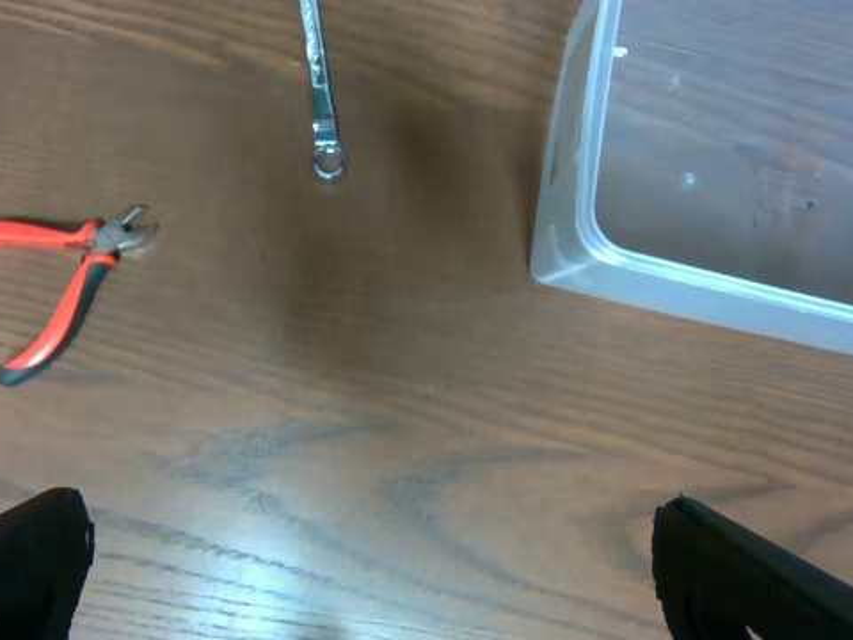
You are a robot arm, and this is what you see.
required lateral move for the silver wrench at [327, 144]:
left
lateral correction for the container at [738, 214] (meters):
right 0.21
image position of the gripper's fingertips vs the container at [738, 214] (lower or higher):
lower
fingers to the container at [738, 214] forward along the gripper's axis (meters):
0.25
